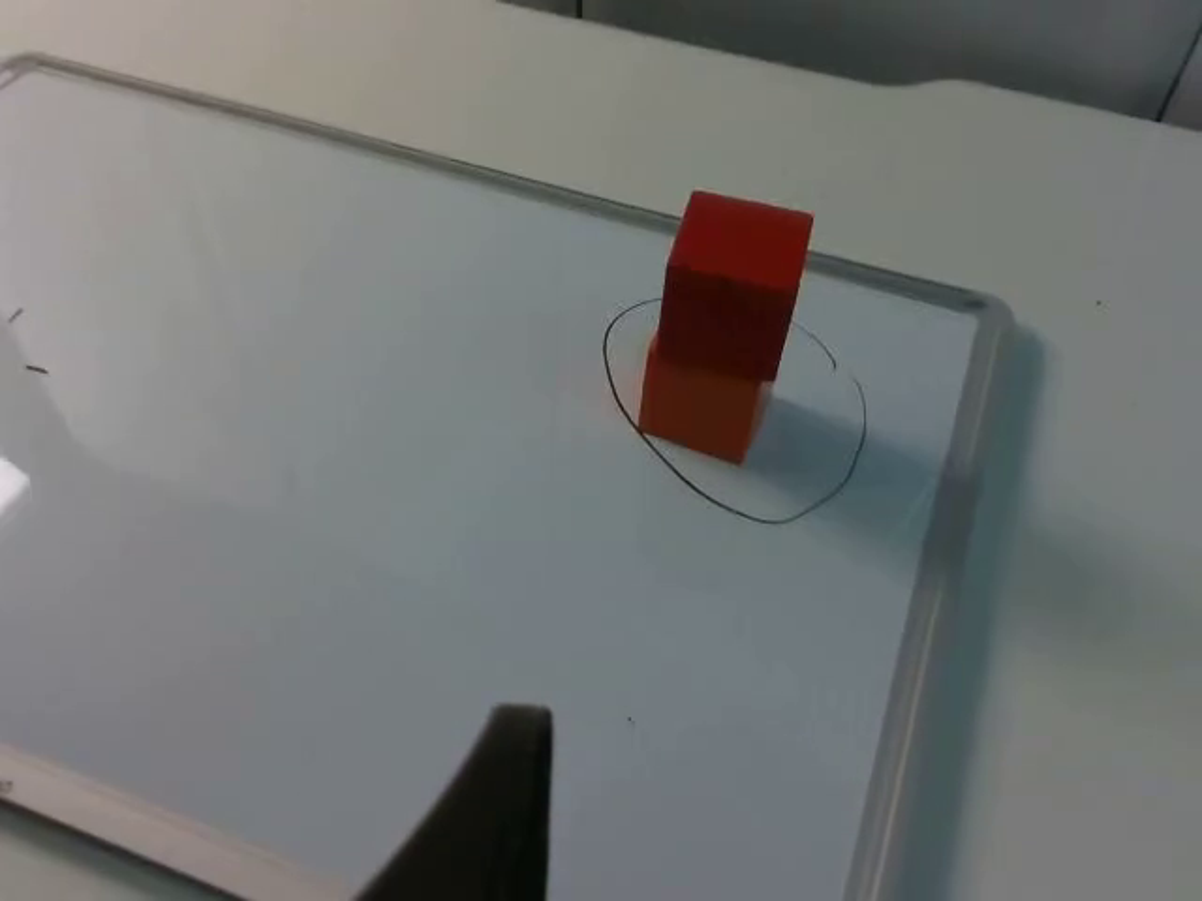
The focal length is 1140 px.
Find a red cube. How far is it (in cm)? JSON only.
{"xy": [737, 261], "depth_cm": 43.0}
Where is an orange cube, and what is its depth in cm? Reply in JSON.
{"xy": [707, 412], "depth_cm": 48.3}
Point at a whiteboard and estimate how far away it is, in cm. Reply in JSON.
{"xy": [344, 507], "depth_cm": 47.7}
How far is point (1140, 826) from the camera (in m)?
0.408
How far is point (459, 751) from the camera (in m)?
0.408
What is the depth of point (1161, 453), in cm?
53.1
